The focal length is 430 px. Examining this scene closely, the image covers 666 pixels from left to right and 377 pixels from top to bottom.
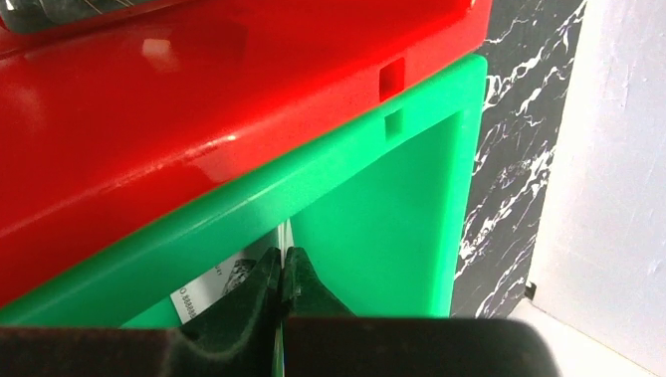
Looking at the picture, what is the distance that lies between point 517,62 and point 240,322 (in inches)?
11.06

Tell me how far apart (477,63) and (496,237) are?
34.3cm

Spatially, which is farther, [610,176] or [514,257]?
[514,257]

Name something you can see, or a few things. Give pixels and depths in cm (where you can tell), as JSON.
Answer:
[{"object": "thin white card", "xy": [205, 287]}, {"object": "green bin", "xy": [380, 210], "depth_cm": 14.4}]

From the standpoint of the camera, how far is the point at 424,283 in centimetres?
14.5

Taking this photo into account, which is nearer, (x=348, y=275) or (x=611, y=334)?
(x=348, y=275)

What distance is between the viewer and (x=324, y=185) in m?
0.082

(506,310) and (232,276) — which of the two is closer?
(232,276)

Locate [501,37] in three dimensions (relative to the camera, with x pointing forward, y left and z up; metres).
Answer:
(0.270, -0.101, 0.091)

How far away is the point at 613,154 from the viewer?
423 millimetres

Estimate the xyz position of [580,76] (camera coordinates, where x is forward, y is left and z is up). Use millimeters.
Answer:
(388, -214, 97)

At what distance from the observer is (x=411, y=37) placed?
8.7cm

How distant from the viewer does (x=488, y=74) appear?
0.277 m

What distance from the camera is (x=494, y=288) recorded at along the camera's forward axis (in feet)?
1.580

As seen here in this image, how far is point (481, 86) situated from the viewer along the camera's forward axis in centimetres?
10.6

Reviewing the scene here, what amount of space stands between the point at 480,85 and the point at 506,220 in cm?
33.9

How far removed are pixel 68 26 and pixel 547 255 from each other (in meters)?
0.585

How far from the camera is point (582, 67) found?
383 mm
